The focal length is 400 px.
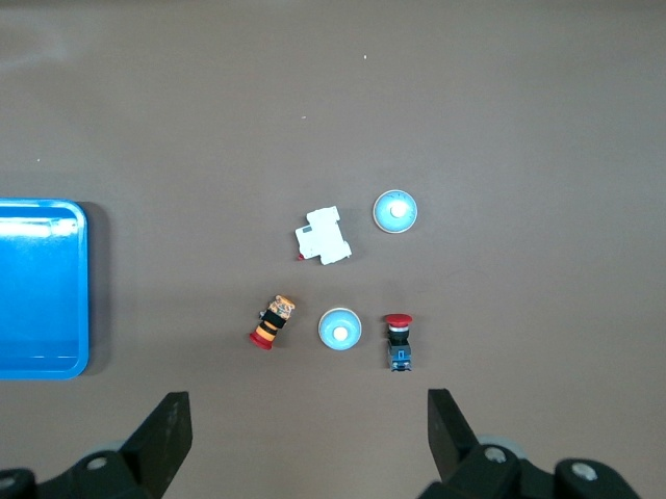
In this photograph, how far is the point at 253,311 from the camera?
1.998 feet

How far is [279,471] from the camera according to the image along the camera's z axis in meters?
0.62

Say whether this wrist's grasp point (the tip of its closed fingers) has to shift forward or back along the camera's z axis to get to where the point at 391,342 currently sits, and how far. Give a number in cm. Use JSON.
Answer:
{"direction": "forward", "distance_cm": 42.1}

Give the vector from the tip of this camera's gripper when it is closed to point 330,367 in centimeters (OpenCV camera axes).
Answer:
(0.3, 11.8, 44.9)

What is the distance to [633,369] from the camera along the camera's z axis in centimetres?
61.2

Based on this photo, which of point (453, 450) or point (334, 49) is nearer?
point (453, 450)

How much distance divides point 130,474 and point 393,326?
0.49 metres

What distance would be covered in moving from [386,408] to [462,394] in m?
0.12

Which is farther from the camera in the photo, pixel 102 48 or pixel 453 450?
pixel 102 48

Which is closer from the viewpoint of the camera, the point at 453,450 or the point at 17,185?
the point at 453,450

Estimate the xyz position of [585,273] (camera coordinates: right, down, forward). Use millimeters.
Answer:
(379, 35, 607)

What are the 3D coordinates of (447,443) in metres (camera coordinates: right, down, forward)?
(0.034, 0.058, 0.120)

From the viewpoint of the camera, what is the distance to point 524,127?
0.60 meters

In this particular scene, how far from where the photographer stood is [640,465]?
2.027 ft

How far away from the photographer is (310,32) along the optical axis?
23.34 inches

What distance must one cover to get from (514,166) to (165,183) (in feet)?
1.72

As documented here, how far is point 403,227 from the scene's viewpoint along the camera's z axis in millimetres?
575

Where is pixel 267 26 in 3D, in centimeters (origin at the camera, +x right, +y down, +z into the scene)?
(-10.0, -33.3, 59.3)

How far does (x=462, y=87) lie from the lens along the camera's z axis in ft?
1.96

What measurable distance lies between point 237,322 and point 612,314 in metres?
0.57

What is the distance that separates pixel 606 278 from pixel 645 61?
32.7cm

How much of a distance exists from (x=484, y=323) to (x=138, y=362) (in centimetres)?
53.0

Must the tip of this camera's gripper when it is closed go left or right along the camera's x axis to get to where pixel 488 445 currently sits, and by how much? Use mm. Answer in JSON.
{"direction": "right", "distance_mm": 52}

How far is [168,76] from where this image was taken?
59.6cm

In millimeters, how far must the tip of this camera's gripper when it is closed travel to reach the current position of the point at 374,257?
451
